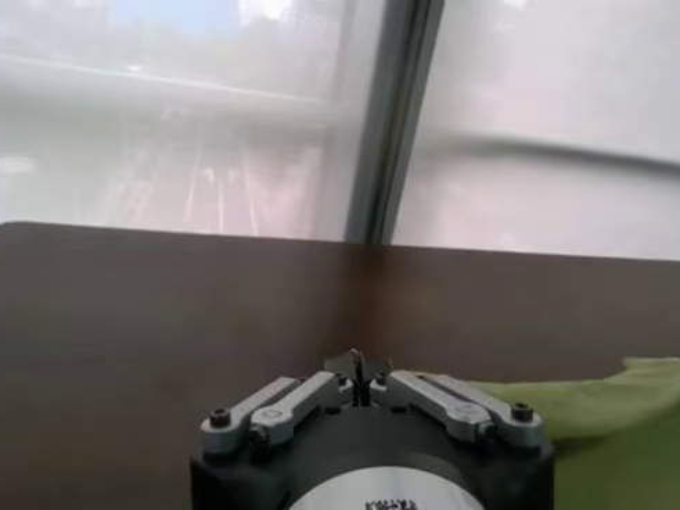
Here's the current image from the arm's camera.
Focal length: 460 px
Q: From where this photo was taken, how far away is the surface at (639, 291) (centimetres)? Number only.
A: 68.0
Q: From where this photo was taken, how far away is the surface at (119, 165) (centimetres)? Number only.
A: 72.3
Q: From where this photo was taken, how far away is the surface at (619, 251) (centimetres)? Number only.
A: 105.2
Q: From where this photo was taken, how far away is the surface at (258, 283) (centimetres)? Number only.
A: 52.8
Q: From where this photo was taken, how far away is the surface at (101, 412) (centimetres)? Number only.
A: 33.0
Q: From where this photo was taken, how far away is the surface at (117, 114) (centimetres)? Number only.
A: 69.0
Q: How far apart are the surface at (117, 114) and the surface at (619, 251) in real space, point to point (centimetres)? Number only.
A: 107.4
